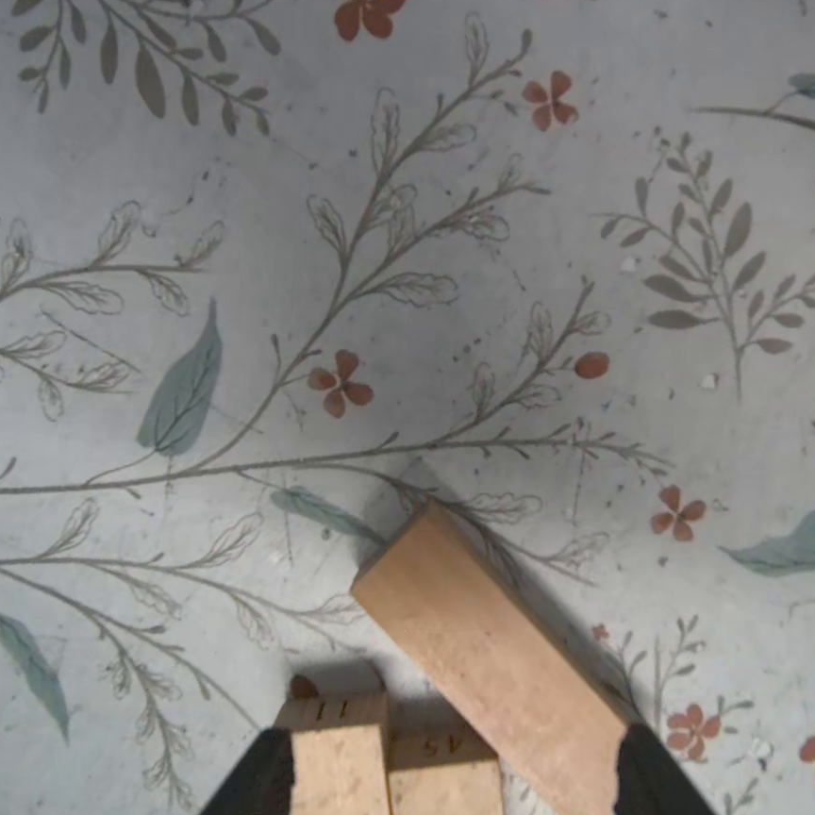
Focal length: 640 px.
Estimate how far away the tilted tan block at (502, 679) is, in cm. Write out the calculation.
Physical span ≈ 2.6 cm
Edge pixels: (462, 716), (552, 634)
Span in pixels = √((552 − 462)² + (716 − 634)²) = 122 px
Depth = focal length × physical span ÷ span in pixels = 640 × 2.6 ÷ 122 = 13.6 cm
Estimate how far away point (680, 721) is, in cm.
15.1
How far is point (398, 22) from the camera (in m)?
0.139
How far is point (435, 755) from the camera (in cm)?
14.2
